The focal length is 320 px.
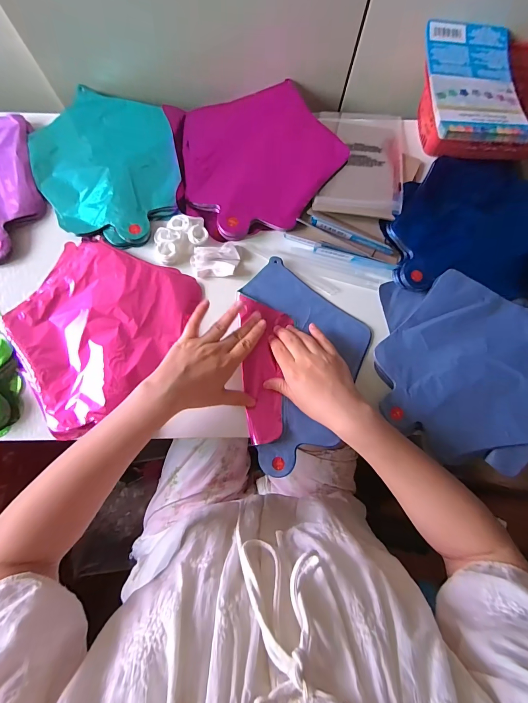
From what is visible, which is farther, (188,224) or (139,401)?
(188,224)

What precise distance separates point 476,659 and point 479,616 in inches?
1.47

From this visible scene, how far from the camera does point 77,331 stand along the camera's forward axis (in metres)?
0.41

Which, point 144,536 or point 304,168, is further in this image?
point 144,536

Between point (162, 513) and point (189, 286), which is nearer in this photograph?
point (189, 286)

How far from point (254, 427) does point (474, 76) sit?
0.55 m

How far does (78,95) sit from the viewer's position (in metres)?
0.50

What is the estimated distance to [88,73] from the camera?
0.50 metres

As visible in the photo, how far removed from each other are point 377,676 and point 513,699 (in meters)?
0.08

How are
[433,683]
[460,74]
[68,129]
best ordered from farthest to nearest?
[68,129]
[460,74]
[433,683]

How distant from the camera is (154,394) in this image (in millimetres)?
324

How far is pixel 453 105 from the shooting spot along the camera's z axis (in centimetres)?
40.5

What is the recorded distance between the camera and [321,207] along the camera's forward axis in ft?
1.50

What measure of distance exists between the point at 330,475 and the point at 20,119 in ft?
2.36

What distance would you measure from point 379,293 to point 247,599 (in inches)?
14.88

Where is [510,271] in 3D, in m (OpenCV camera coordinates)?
(0.374, -0.122, 0.482)

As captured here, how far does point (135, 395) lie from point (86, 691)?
21.0cm

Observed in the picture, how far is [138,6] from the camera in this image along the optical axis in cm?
49.5

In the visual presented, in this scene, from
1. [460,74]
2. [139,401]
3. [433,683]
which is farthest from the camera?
[460,74]

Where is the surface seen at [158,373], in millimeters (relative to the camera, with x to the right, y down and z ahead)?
(-114, 23, 343)

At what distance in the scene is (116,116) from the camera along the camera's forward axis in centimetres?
49.0

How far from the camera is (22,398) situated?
1.314 ft

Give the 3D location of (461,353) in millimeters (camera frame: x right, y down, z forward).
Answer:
(264, 2, 426)
